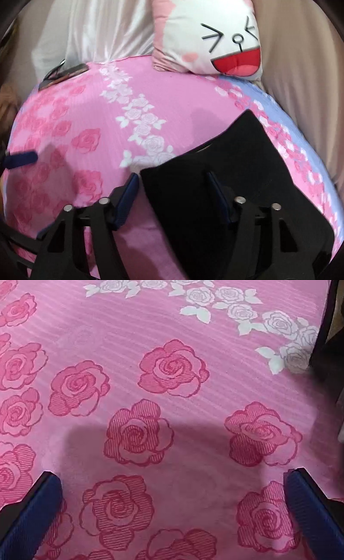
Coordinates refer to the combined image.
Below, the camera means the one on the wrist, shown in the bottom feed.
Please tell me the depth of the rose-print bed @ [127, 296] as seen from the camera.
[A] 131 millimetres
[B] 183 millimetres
[B] 183 millimetres
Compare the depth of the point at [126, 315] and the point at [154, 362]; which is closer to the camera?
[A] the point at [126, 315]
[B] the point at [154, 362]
[B] the point at [154, 362]
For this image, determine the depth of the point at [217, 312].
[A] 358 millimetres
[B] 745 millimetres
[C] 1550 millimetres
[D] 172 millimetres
[D] 172 millimetres
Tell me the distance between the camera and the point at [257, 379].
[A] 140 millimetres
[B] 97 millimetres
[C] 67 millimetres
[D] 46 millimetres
[A] 140 millimetres
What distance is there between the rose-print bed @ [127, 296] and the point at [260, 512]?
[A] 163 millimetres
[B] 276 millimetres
[A] 163 millimetres
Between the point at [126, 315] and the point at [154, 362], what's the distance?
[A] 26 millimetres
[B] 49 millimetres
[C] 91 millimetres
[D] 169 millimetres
[B] 49 millimetres
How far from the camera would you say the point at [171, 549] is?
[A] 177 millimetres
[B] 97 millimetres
[B] 97 millimetres
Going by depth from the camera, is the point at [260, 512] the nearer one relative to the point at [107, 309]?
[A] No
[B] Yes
[B] Yes
